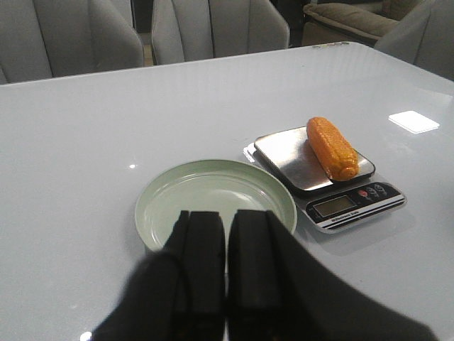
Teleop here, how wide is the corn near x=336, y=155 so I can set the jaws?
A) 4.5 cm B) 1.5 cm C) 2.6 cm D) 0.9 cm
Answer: A
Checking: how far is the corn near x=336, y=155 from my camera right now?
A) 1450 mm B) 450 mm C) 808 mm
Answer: B
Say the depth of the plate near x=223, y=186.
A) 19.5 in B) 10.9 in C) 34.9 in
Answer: A
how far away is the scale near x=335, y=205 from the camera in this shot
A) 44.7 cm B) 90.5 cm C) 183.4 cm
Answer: A
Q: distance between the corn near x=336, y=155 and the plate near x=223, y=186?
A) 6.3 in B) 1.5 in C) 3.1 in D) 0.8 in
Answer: A
